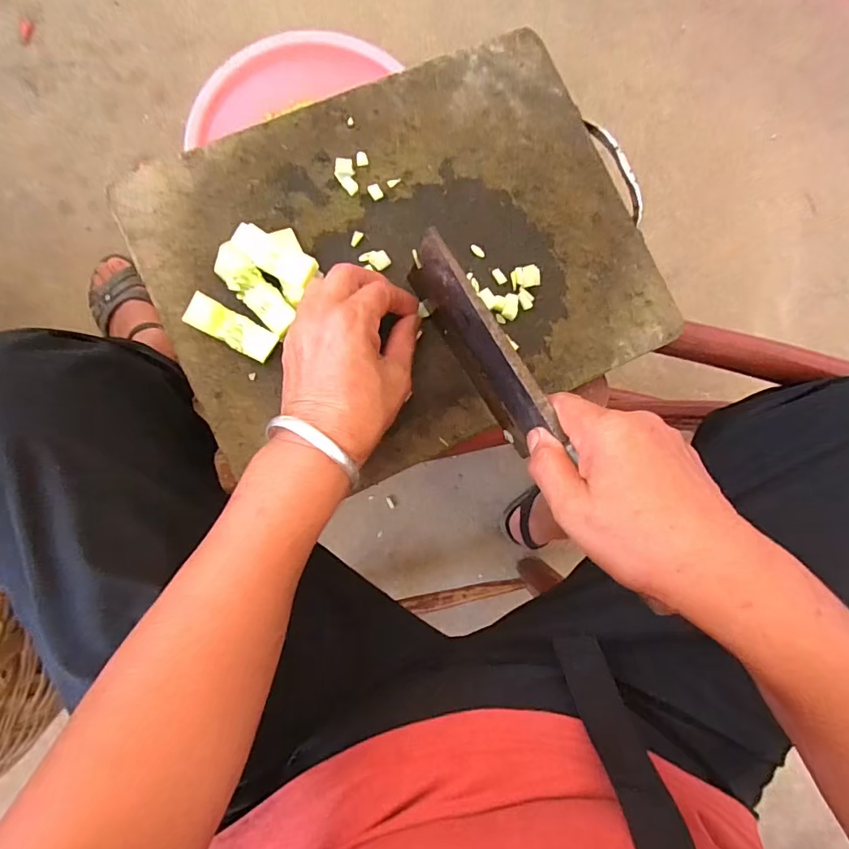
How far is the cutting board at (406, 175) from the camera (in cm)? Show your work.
Endpoints: (180, 368), (613, 178)
Physical size: about 34.9 cm
Size in the image = sqrt((613 - 180)^2 + (368 - 178)^2) = 473 px
Focal length: about 490 px
Depth = focal length * physical size / size in the image = 490 * 34.9 / 473 = 36.2 cm
